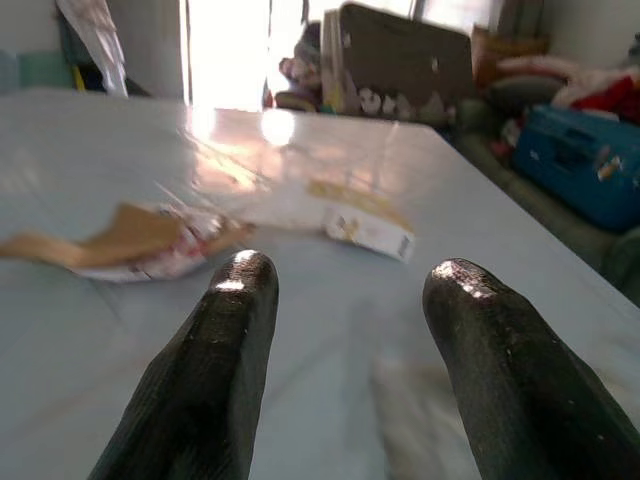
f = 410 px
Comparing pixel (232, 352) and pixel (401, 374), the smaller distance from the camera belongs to pixel (232, 352).
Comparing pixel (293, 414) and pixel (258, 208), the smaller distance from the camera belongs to pixel (293, 414).
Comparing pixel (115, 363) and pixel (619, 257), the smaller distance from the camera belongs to pixel (115, 363).
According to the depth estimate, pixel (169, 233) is 29.4 cm from the camera.
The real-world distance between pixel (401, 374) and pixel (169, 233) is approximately 18.7 cm.
